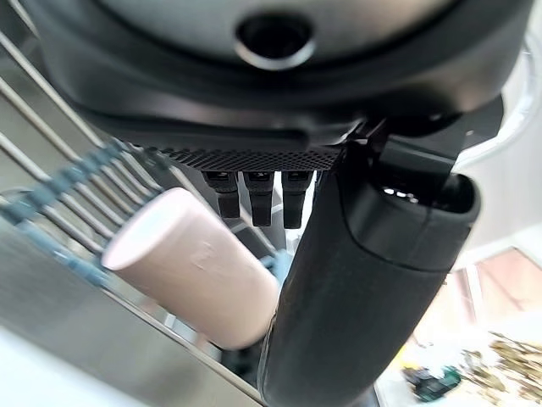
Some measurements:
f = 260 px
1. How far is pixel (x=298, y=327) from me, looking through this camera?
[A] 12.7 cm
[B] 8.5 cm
[B]
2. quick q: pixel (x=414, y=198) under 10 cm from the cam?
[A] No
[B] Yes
[B]
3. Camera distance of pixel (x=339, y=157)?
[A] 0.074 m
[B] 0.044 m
[A]
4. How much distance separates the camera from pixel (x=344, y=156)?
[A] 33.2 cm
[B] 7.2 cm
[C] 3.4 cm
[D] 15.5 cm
[B]
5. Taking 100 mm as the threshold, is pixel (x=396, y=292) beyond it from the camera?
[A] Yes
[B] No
[B]
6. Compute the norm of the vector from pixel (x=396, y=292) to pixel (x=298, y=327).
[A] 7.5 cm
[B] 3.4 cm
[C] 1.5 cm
[B]
